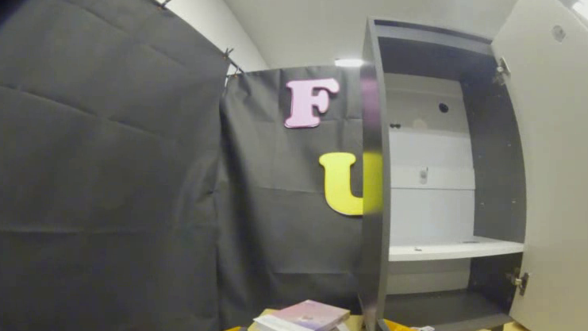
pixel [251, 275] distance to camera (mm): 992
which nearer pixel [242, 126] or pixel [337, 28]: pixel [242, 126]
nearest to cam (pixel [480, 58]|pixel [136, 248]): pixel [480, 58]
